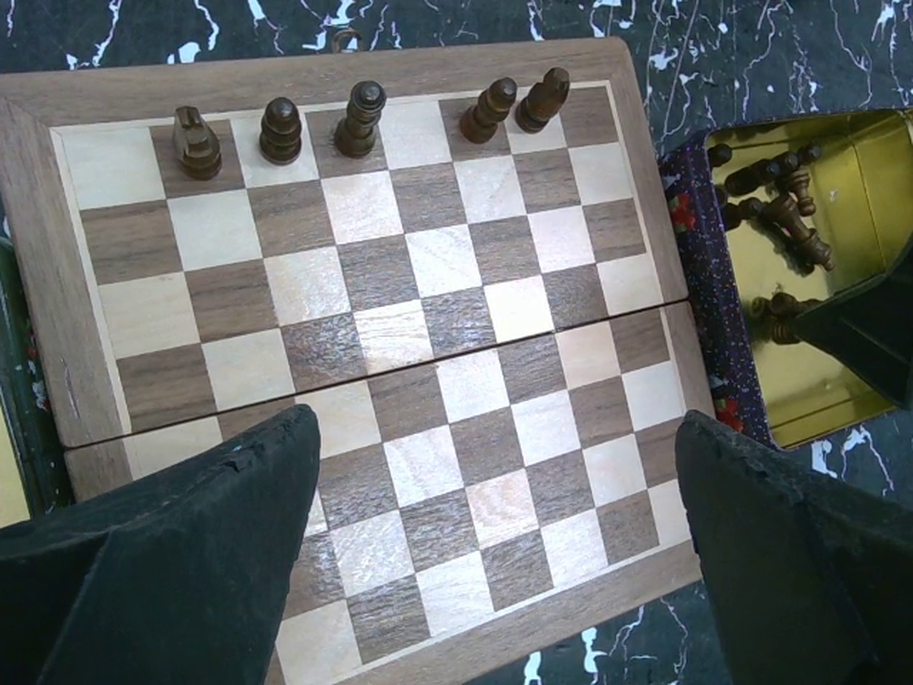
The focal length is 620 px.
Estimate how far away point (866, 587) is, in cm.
7.1
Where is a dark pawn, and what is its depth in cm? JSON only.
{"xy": [484, 114], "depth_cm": 27.2}
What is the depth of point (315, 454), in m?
0.145
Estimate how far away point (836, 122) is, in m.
0.355
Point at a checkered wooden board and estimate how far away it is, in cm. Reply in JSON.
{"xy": [497, 491], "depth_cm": 28.5}
